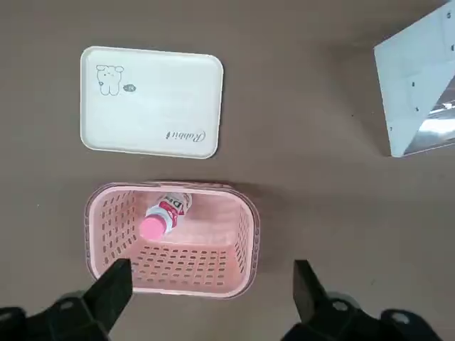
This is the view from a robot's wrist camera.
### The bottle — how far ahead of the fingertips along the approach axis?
~33.8 centimeters

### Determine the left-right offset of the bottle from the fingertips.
9.8 centimeters to the left

